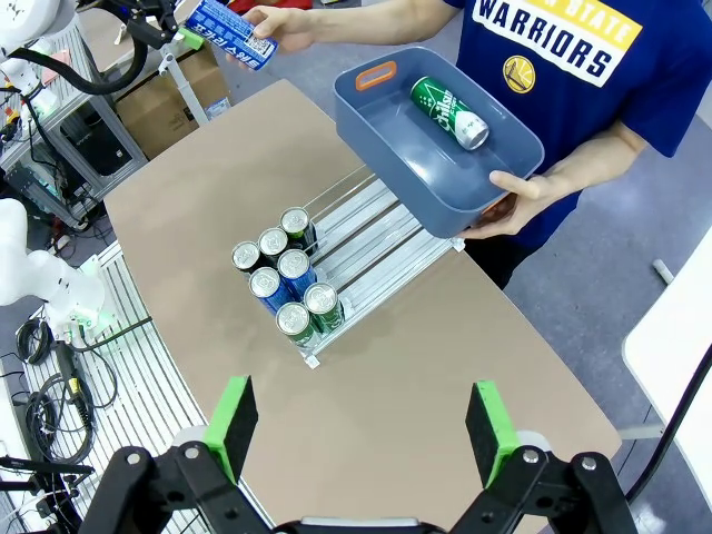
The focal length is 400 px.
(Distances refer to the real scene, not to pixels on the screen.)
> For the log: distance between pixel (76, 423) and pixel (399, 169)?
Best guess: 98.8 centimetres.
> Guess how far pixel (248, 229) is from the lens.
It's roughly 83.0 centimetres from the lens.
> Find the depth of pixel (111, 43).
Looks like 133.2 centimetres.
